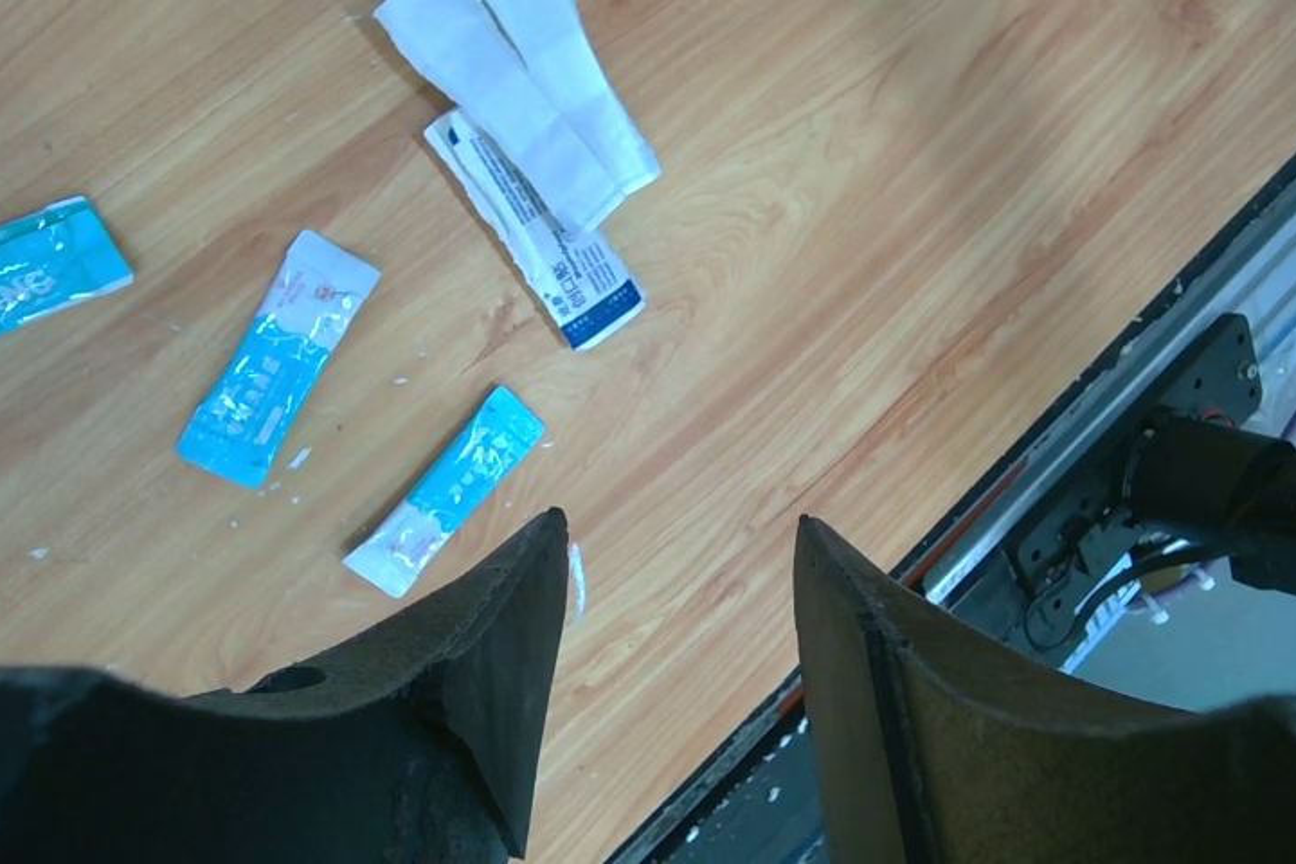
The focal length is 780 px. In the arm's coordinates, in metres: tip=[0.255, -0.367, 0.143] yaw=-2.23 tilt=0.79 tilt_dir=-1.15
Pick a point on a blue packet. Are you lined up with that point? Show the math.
Blue packet: pixel (44, 261)
Going straight down, the gripper lands at: (514, 416)
Gap right in the picture ≈ -0.121 m
Gap up in the picture ≈ 0.048 m
Picture right, in the arm's axes = (cos(yaw), sin(yaw)) = (cos(-2.23), sin(-2.23)) = (-0.612, -0.790)
Picture up, in the arm's axes = (-sin(yaw), cos(yaw)) = (0.790, -0.612)
Move = gap right × picture right + gap up × picture up = -0.121 × (-0.612, -0.790) + 0.048 × (0.790, -0.612) = (0.112, 0.066) m
Target = tip + move = (0.255, -0.367) + (0.112, 0.066) = (0.367, -0.301) m
Distance to move = √(0.112² + 0.066²) = 0.130 m
Lined up (within 0.02 m)? 0.130 ≥ 0.02, so no
